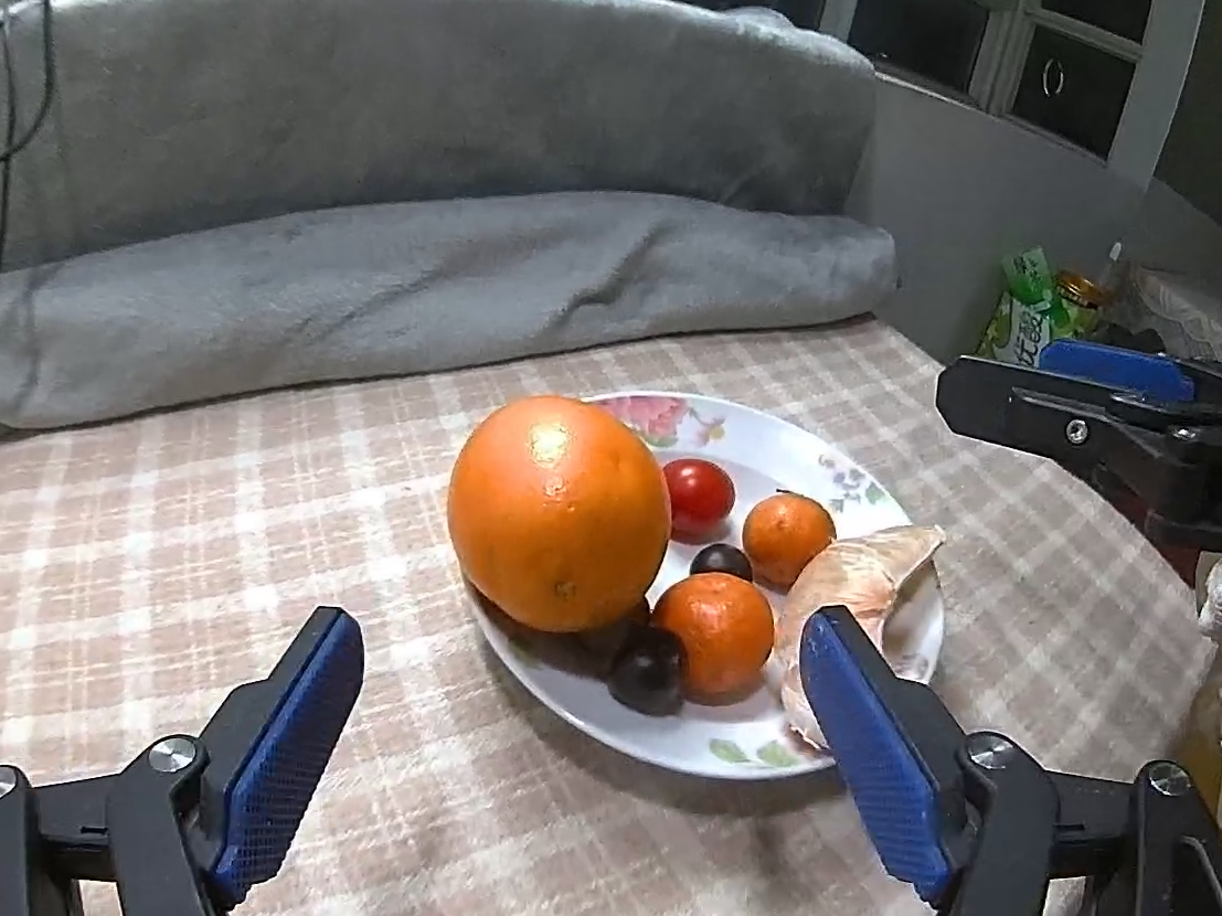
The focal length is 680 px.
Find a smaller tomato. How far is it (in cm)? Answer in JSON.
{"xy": [702, 493], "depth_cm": 25.8}
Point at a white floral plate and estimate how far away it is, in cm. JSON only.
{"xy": [745, 738], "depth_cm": 18.0}
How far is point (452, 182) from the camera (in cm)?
34.6
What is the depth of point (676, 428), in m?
0.29
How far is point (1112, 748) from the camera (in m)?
0.20
